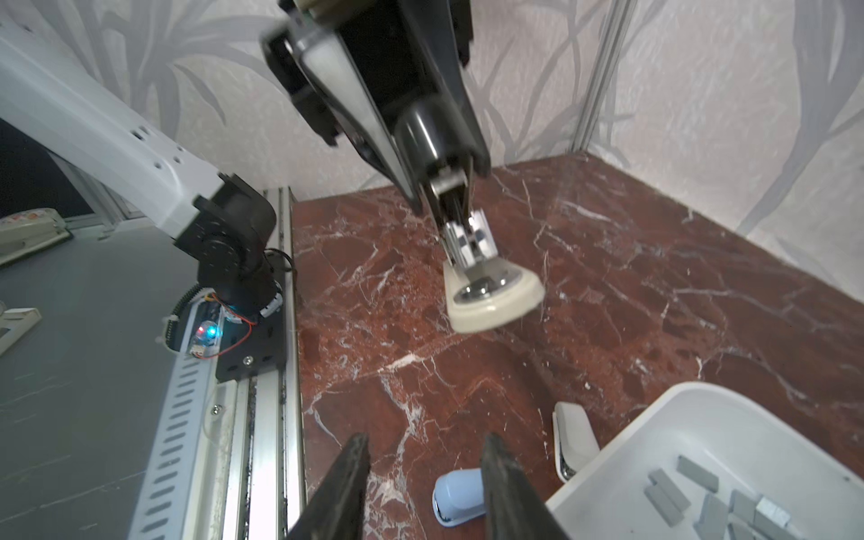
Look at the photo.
A shout from the camera bounces off each object. Which of the white stapler seen at 573,441 or the held stapler seen at 491,295 sends its echo back slower?
the white stapler
Moving straight at a fixed speed, which of the white stapler seen at 573,441 or the held stapler seen at 491,295 would take the camera more seconds to touch?
the white stapler
